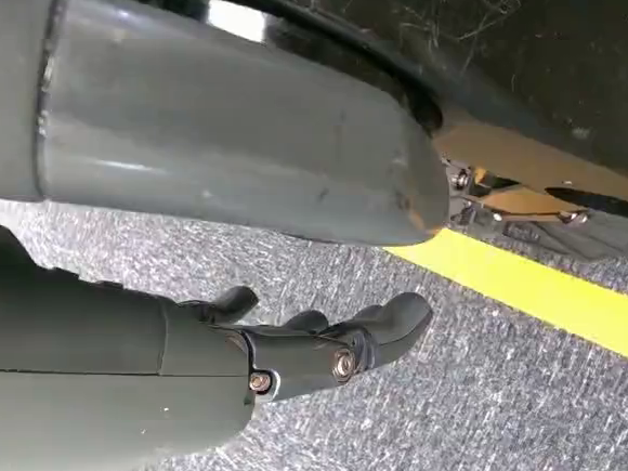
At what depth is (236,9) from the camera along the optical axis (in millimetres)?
93

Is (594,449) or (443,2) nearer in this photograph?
(443,2)

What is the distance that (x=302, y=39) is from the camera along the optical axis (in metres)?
0.097

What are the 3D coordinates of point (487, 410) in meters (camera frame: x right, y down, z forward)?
(0.227, 0.230, 0.616)

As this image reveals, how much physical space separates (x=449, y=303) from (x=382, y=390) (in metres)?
0.170

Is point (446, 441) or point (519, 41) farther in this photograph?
point (446, 441)

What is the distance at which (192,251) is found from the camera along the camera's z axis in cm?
99.9

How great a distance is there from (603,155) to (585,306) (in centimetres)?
50.4

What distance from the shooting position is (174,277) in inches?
40.18

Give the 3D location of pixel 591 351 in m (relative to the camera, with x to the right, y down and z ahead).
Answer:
(0.328, 0.137, 0.557)

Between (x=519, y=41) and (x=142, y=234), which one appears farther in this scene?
(x=142, y=234)

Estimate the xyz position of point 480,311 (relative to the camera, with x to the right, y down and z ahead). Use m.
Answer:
(0.226, 0.103, 0.641)

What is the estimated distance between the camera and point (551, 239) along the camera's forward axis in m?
0.578

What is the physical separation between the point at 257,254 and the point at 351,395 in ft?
1.022

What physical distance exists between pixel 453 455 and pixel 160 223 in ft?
2.528

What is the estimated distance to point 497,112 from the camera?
0.388ft

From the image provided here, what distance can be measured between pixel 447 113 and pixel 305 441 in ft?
2.494

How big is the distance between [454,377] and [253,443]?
1.323 feet

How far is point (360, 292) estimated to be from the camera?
2.488 ft

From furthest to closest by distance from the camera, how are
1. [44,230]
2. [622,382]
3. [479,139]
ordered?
[44,230] > [622,382] > [479,139]

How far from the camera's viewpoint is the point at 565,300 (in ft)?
1.908

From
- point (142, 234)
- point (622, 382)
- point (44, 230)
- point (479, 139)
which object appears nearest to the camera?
point (479, 139)

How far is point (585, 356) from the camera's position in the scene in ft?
1.838
